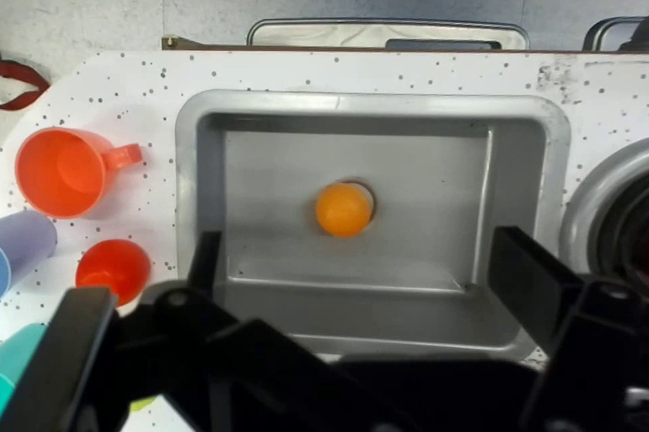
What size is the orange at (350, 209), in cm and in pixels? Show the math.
Actual span ≈ 4.2 cm
Opposite edges: (316, 209), (373, 209)
Span in pixels = 373 − 316 = 57 px
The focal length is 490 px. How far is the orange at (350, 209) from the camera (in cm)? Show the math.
Distance = focal length × actual span / span in pixels = 490 × 4.2 / 57 = 36.1 cm
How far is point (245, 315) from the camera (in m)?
0.396
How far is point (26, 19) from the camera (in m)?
0.926
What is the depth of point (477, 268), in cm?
39.1
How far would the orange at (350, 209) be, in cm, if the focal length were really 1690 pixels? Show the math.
Distance = focal length × actual span / span in pixels = 1690 × 4.2 / 57 = 124.5 cm
